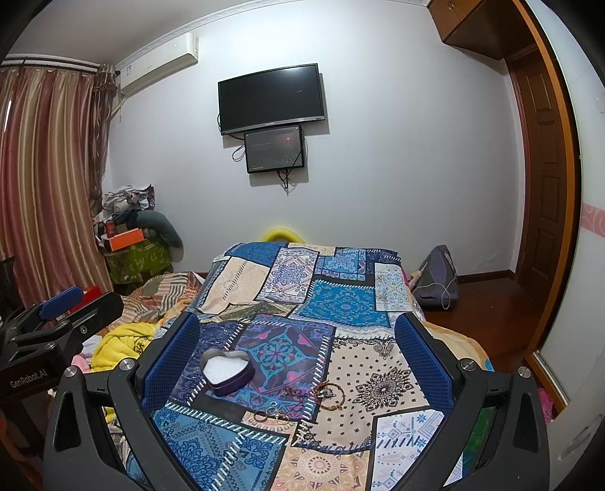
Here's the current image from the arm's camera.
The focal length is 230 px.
Comparing how far the surface at column 276, row 209 and the surface at column 275, row 349 are from the camera, the nearer is the surface at column 275, row 349.
The surface at column 407, row 91 lies at roughly 1.227 meters from the camera.
When the surface at column 214, row 438 and the surface at column 234, row 382 are compared by distance to the camera, the closer is the surface at column 214, row 438.
Of the surface at column 187, row 170 and the surface at column 171, row 414, nearest the camera position is the surface at column 171, row 414.
